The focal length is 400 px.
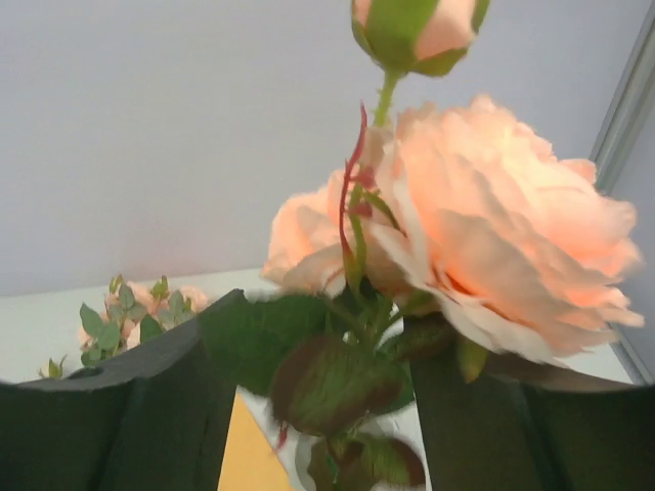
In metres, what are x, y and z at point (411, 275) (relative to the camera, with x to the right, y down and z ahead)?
(0.019, 0.006, 0.092)

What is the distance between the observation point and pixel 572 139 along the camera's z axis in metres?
0.55

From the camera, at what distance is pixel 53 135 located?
504mm

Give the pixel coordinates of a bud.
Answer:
(415, 31)

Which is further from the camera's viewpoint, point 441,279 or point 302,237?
point 302,237

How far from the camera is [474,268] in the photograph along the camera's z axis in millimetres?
90

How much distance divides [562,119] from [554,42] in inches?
4.26

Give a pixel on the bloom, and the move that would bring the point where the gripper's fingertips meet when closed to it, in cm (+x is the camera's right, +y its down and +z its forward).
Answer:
[491, 256], offset (3.7, -1.6, -6.2)

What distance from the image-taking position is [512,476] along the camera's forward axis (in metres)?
0.07

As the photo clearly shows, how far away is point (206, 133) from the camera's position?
514 mm

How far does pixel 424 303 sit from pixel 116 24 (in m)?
0.47

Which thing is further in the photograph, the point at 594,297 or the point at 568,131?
the point at 568,131

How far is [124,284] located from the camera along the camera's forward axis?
609 millimetres

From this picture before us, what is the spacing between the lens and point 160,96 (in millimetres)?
476

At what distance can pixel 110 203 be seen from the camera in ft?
1.92

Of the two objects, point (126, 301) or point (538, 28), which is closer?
point (538, 28)

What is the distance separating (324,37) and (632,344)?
569mm

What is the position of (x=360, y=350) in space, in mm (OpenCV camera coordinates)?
(8, 26, 105)
